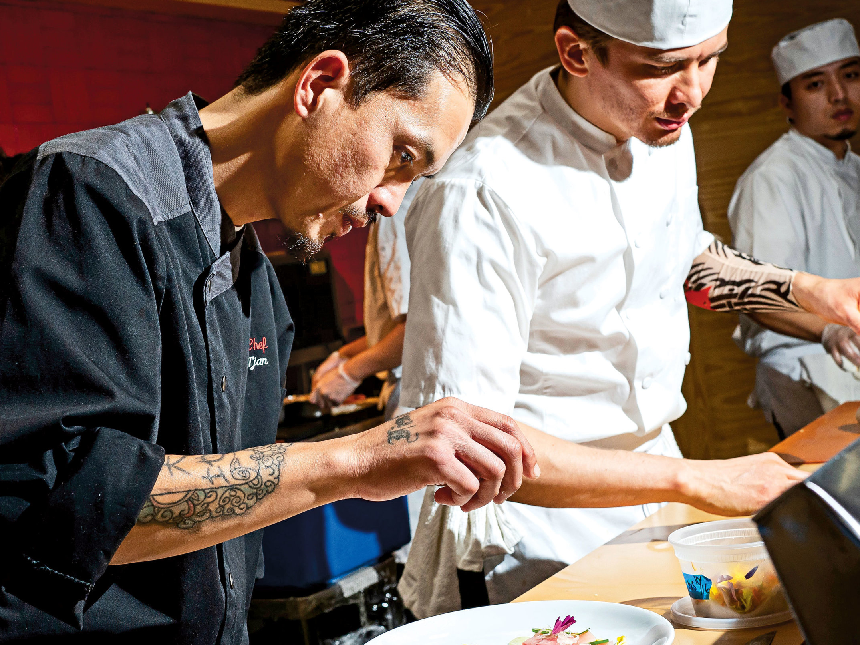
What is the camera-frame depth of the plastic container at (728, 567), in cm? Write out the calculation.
Edges: (712, 521), (747, 618)
True size parallel to the image plane ≈ 13.3 cm
Size in pixels = √((747 − 712)² + (618 − 521)²) = 103 px
Focal length ≈ 1010 px
Depth = focal length × true size / size in pixels = 1010 × 13.3 / 103 = 130.4 cm
